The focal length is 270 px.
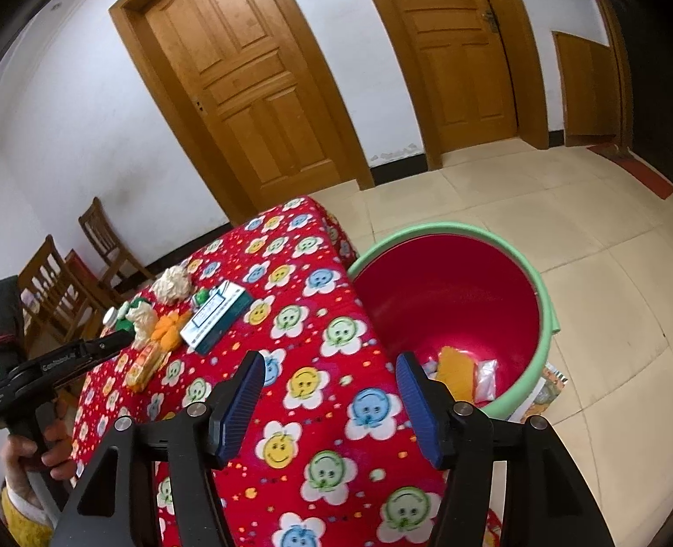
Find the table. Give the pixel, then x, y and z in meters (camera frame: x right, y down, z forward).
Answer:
[339,459], at (0.002, 0.118, 0.142)

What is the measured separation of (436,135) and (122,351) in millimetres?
1706

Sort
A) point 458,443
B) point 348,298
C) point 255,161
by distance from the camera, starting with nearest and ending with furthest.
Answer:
point 458,443, point 348,298, point 255,161

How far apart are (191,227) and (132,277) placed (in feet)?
3.041

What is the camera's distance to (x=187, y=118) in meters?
1.276

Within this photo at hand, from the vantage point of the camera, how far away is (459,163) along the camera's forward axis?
146.8cm

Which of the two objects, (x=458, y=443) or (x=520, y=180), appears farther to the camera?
(x=520, y=180)

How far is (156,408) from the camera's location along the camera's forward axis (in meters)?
0.224

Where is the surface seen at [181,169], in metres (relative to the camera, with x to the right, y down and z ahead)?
(-0.989, -0.683, 1.432)

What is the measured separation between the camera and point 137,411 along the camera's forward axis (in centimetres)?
23.3

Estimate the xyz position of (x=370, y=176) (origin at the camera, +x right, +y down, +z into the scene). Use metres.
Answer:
(0.207, -0.586, 1.540)

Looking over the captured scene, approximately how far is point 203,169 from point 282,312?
1590 millimetres

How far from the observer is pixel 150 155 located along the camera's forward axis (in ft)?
4.345

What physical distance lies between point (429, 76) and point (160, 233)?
86.03 inches

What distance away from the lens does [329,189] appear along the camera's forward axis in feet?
5.776

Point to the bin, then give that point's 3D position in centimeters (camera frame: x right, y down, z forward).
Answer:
(541, 293), at (19.0, 1.6, 19.7)

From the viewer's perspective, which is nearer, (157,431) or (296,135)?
(157,431)

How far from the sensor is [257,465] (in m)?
0.154

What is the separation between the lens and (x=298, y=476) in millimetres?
140
